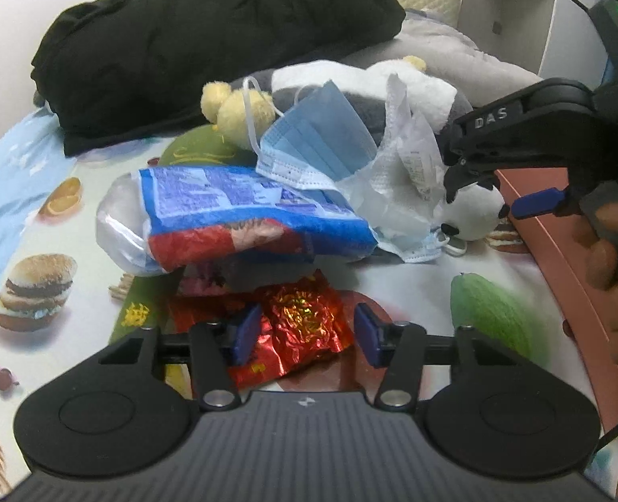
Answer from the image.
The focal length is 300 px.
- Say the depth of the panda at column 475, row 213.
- Approx. 21.7 cm
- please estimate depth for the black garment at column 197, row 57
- Approx. 31.4 cm
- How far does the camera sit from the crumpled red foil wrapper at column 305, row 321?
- Approx. 16.2 cm
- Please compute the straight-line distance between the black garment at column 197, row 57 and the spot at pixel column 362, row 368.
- Approx. 39.8 cm
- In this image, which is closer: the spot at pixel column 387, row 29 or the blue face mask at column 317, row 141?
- The blue face mask at column 317, row 141
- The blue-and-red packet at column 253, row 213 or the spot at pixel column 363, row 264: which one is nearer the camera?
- The blue-and-red packet at column 253, row 213
